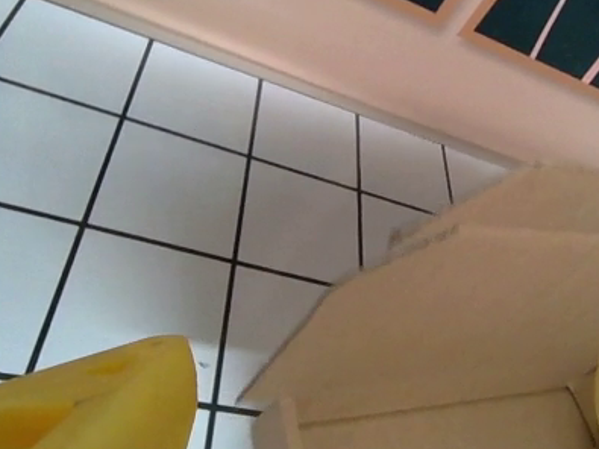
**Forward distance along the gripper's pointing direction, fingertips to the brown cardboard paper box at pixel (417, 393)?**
20.2 cm

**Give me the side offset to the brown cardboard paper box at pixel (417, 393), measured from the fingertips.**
Right 1.7 cm

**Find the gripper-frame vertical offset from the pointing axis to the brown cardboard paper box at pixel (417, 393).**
Down 23.7 cm

